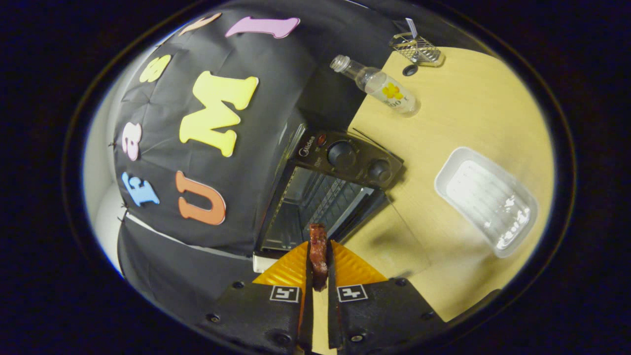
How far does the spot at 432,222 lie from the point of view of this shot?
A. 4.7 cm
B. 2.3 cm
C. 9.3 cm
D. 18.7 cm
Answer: D
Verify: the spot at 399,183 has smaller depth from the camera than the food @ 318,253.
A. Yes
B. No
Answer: B
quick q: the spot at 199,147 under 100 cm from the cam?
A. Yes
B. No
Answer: A
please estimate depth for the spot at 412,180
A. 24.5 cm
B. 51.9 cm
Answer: A
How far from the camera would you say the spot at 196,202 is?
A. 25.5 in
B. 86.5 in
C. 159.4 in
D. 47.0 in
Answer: A
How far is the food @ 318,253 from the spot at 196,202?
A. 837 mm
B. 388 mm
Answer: A
